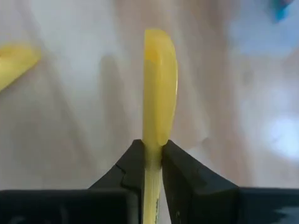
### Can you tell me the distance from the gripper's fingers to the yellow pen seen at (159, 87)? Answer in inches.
1.4 inches

